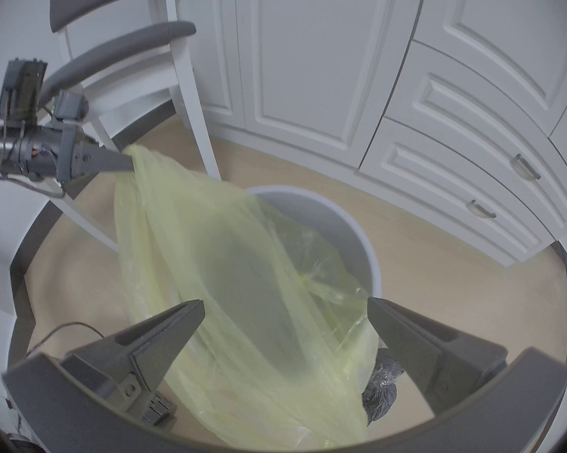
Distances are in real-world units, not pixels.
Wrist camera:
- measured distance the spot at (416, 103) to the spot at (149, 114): 109.8 cm.
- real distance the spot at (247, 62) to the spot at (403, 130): 43.7 cm.
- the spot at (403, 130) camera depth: 33.5 cm.
